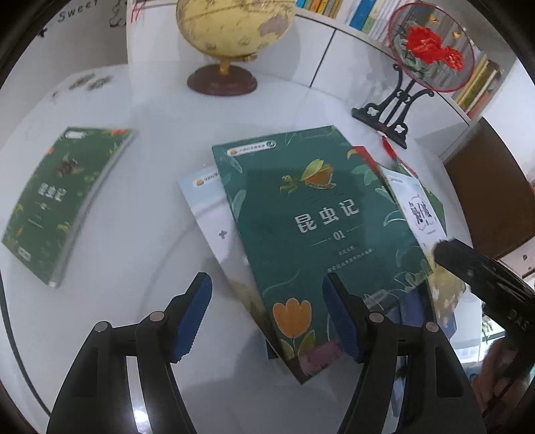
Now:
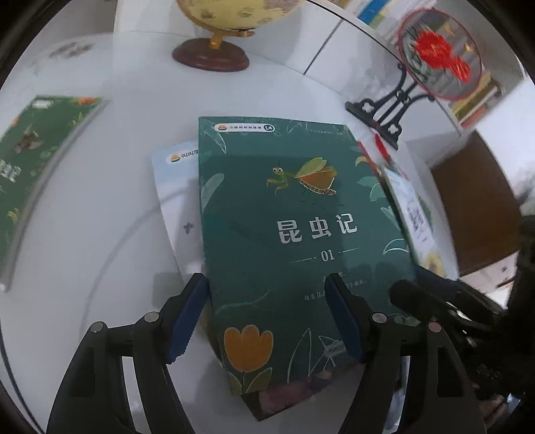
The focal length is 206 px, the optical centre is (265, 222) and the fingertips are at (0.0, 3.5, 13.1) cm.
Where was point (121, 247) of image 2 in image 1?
[170, 254]
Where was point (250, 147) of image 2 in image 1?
[260, 163]
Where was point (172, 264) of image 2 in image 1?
[214, 264]
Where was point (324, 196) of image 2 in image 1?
[327, 189]
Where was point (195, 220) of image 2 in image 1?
[229, 228]
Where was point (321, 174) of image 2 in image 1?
[321, 173]
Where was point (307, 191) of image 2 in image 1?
[312, 189]
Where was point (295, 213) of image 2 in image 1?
[306, 208]
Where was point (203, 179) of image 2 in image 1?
[230, 196]
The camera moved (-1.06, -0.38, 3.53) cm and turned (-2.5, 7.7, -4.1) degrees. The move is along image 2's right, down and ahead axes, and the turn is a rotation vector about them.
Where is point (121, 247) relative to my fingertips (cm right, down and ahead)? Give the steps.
Match in image 1: (170, 254)
Lens distortion: too large to triangulate
Estimated depth ≈ 11.3 cm
Right of the camera ≈ -9.6 cm
Down from the camera ≈ 1.7 cm
Offset = (right, down, depth) - fingertips = (-9.6, 1.7, 11.3) - (0.0, 3.5, 13.1) = (-9.6, -1.8, -1.8) cm
Between the fingers? no
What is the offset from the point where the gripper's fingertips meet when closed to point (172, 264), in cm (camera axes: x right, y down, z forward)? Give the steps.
Match in image 1: (214, 264)
Lens distortion: too large to triangulate
Estimated depth ≈ 12.2 cm
Right of the camera ≈ -6.0 cm
Down from the camera ≈ 2.7 cm
Offset = (right, down, depth) - fingertips = (-6.0, 2.7, 12.2) - (0.0, 3.5, 13.1) = (-6.0, -0.8, -0.9) cm
Between the fingers? no
